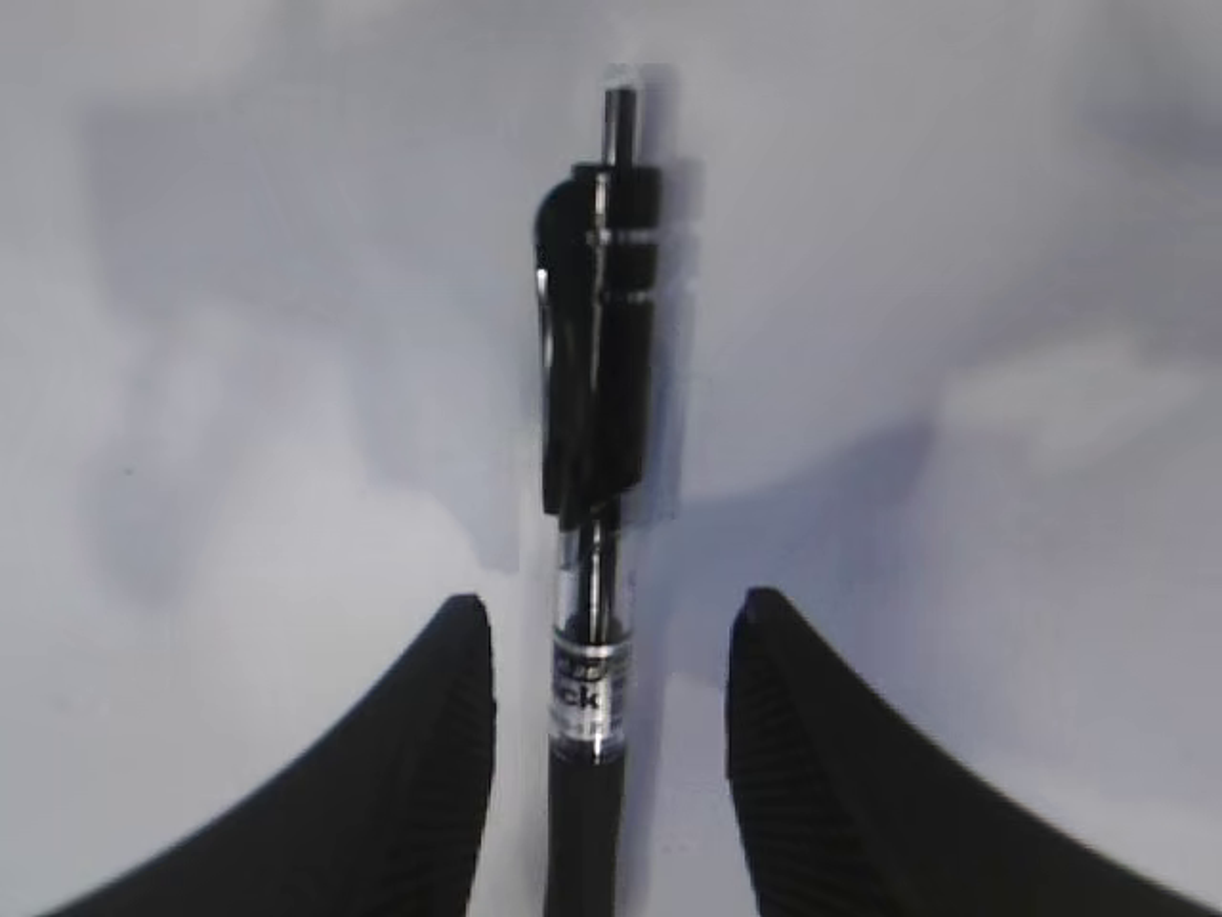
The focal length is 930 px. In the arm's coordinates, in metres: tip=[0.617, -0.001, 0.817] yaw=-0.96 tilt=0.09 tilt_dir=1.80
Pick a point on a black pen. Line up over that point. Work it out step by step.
Black pen: at (602, 383)
Spot straight below the gripper: (611, 571)
Error right in the picture: about -0.001 m
Error up in the picture: about 0.028 m
Picture right, in the arm's axes = (cos(yaw), sin(yaw)) = (cos(-0.96), sin(-0.96)) = (0.574, -0.819)
Picture up, in the arm's axes = (-sin(yaw), cos(yaw)) = (0.819, 0.574)
Move = error right * picture right + error up * picture up = -0.001 * (0.574, -0.819) + 0.028 * (0.819, 0.574) = (0.022, 0.017) m
Goal = tip + move = (0.617, -0.001) + (0.022, 0.017) = (0.639, 0.016) m
Distance to move = sqrt(0.022^2 + 0.017^2) = 0.028 m
Already lined up (within 0.02 m)? 0.028 >= 0.02, so no
